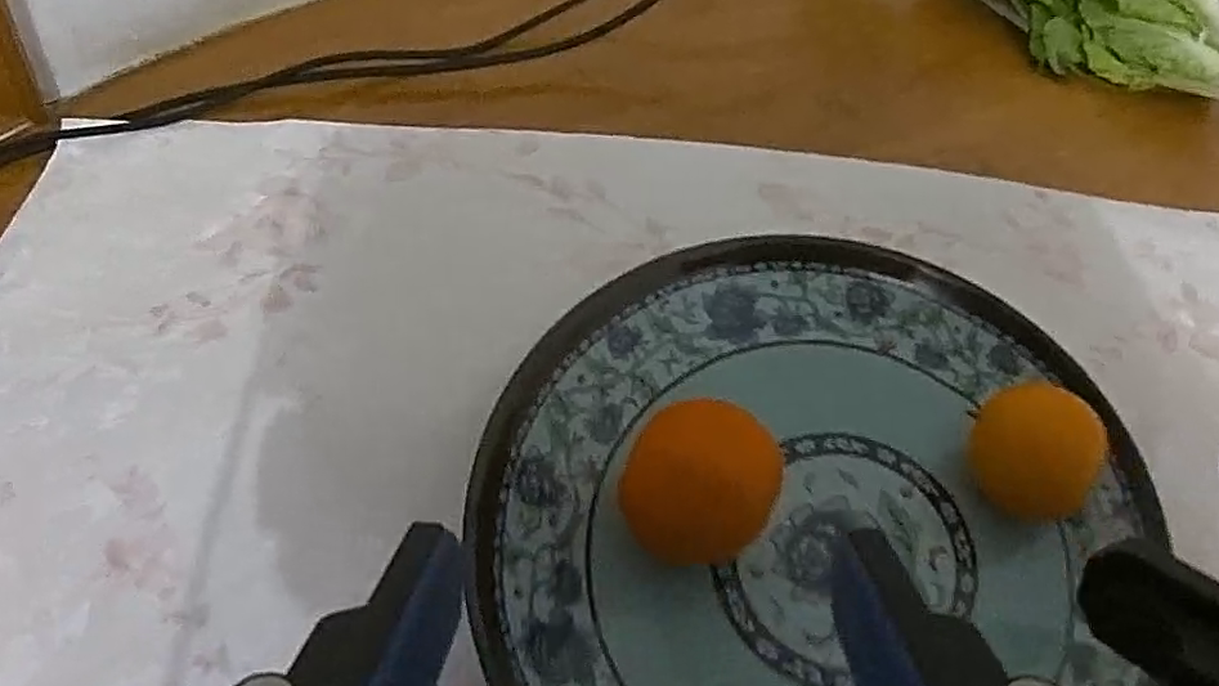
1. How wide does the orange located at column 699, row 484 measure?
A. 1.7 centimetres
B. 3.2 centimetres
B
